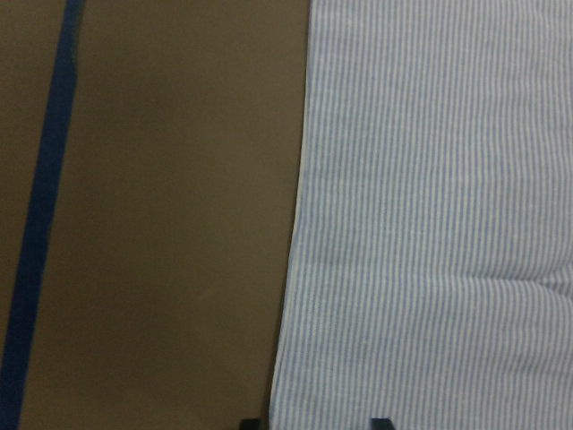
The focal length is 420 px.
Depth of the point at (83, 365) from the viewer? (in millimetres)
159 millimeters from the camera.
Estimate how far from the lens the point at (219, 274) is. (in millimetres)
Around 166 millimeters.
Depth of the point at (195, 285) from the viewer? (in millimetres)
Roughly 165 millimeters.
Can you tell how far the point at (279, 382) is from the camera? (in millimetres)
The camera is 162 millimeters from the point at (279, 382).
Please report the distance between the lens and the point at (69, 413). (in millimetres)
Around 157 millimeters.
Along the viewing direction, how far away is the point at (6, 146)? (in millimetres)
Maybe 166 millimeters.
